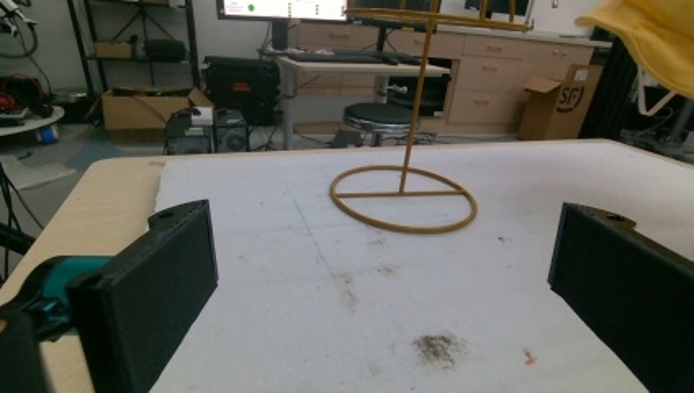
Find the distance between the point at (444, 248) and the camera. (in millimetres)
307

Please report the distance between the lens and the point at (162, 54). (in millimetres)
2598

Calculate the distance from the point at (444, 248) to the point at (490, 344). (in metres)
0.103

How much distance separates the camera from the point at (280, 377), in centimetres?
18.4

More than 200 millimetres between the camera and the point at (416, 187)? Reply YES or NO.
YES

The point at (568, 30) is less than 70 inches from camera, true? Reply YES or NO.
NO

